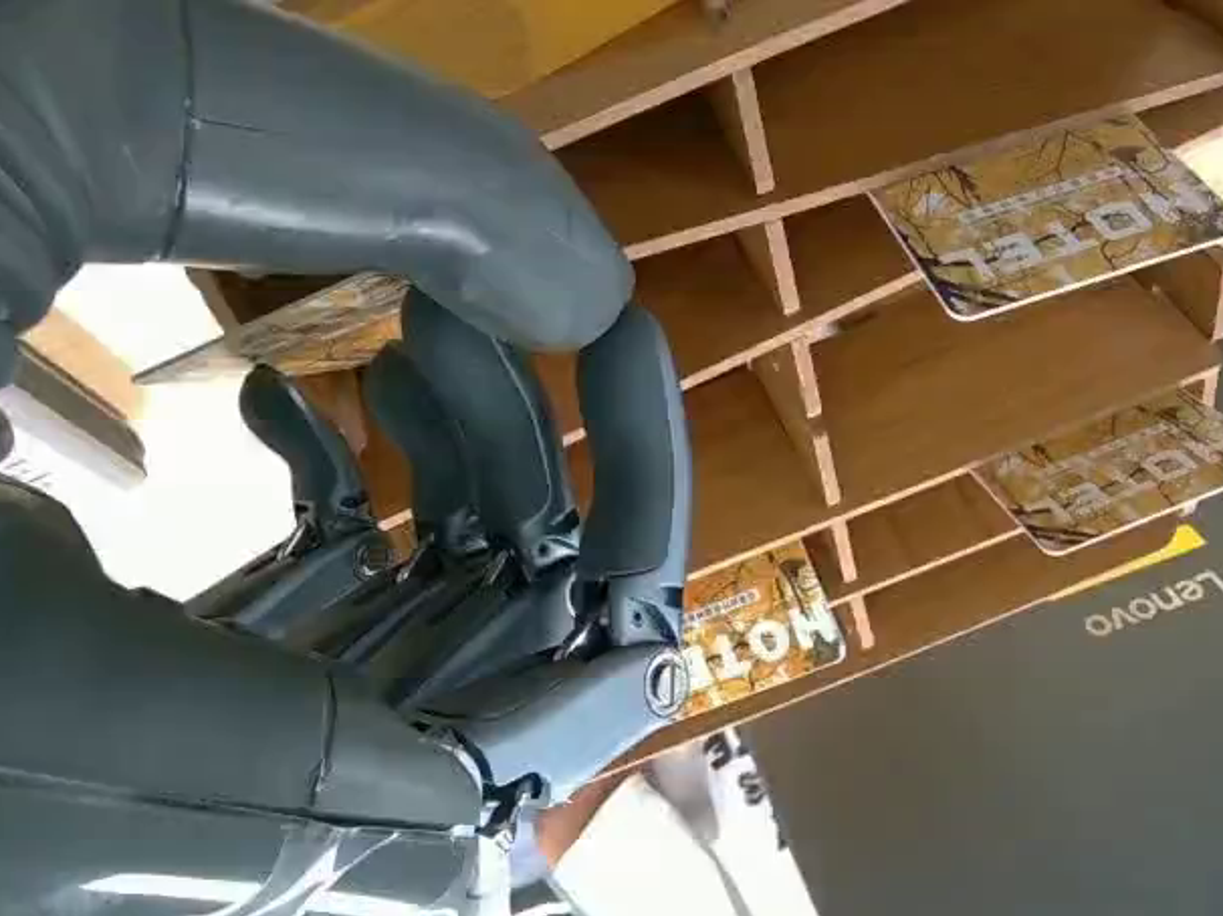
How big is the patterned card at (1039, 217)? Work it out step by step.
Real size ≈ 5.4 cm
Endpoints: (913, 258), (1190, 170)
Size in pixels = √((1190 - 913)² + (258 - 170)²) = 291 px
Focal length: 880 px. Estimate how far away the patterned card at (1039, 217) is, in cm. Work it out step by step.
Depth = focal length · real size / size in pixels = 880 · 5.4 / 291 = 16.3 cm
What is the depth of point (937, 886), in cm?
30.3
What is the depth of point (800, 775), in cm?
33.9
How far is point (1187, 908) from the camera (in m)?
0.282
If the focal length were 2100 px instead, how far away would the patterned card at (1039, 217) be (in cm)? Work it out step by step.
Depth = focal length · real size / size in pixels = 2100 · 5.4 / 291 = 39.0 cm
